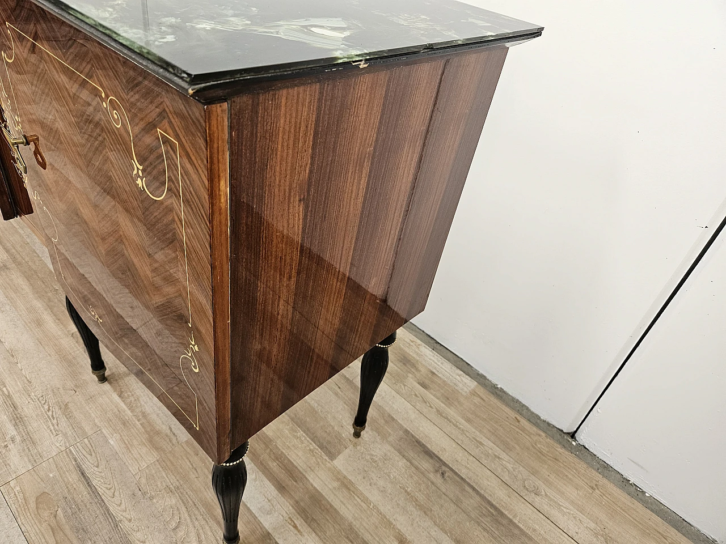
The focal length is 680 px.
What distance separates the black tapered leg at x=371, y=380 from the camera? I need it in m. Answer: I'd estimate 1.294 m.
